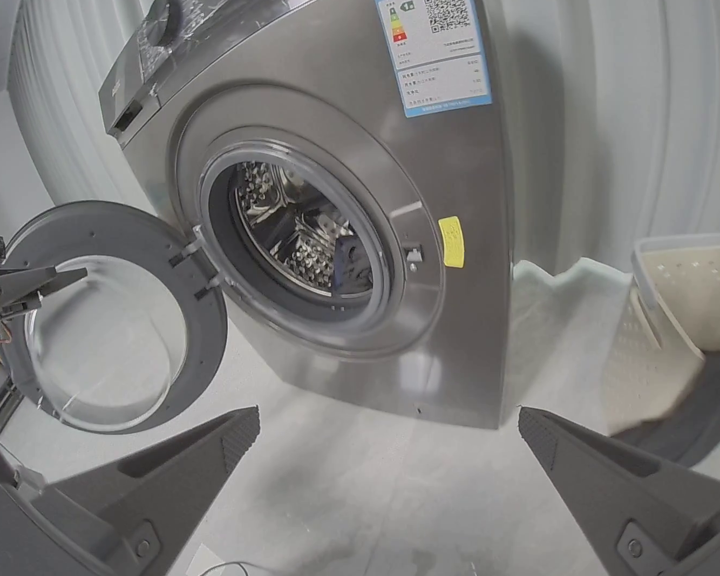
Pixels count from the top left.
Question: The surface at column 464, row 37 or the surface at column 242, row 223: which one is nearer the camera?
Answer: surface at column 464, row 37

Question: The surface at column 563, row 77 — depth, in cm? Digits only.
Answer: 43.1

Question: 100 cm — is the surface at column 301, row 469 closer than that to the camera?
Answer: Yes.

